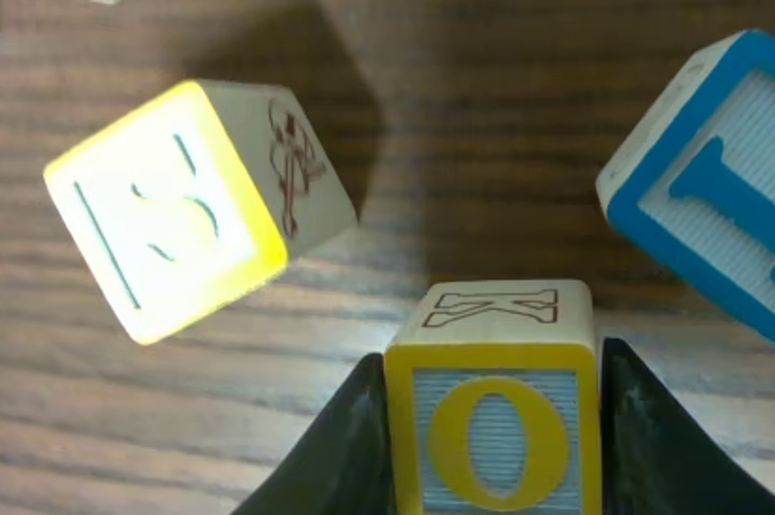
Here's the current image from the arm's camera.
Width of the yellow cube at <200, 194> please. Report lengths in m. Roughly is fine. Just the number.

0.04

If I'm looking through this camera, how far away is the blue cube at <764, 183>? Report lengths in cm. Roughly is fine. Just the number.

8

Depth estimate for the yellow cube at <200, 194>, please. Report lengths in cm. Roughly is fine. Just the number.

9

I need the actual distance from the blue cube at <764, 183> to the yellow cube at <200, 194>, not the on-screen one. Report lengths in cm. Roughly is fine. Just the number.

8

